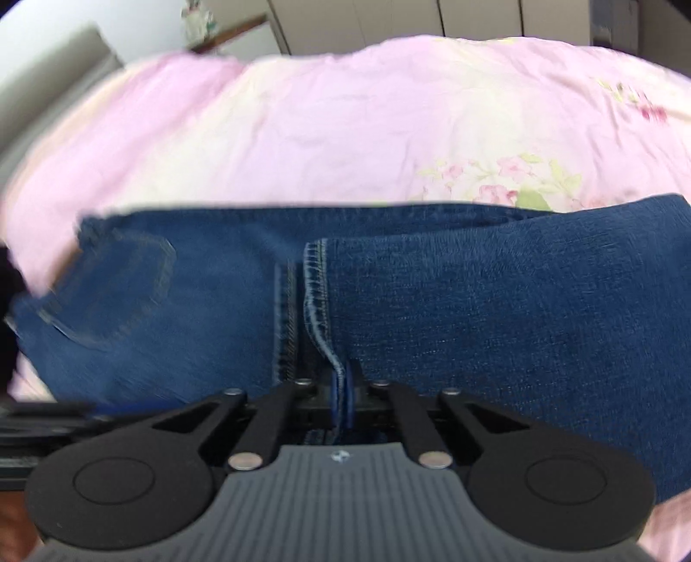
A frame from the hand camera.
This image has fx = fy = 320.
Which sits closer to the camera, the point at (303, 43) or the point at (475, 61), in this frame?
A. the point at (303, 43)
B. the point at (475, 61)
B. the point at (475, 61)
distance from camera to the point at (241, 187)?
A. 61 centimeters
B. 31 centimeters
B. 31 centimeters
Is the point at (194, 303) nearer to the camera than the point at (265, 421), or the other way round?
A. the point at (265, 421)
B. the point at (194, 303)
A. the point at (265, 421)
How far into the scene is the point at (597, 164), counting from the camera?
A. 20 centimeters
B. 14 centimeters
A. 20 centimeters
